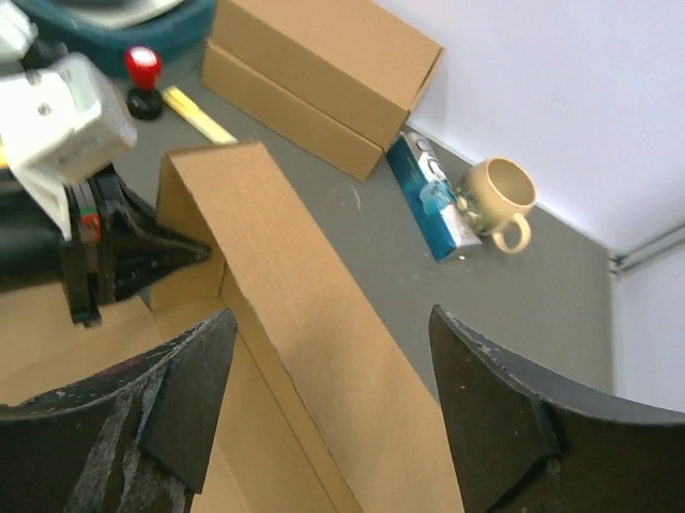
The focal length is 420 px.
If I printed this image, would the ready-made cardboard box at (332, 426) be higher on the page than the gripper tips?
No.

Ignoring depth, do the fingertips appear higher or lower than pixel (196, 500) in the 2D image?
The fingertips are higher in the 2D image.

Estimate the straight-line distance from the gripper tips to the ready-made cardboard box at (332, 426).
About 0.077 m from the ready-made cardboard box at (332, 426).

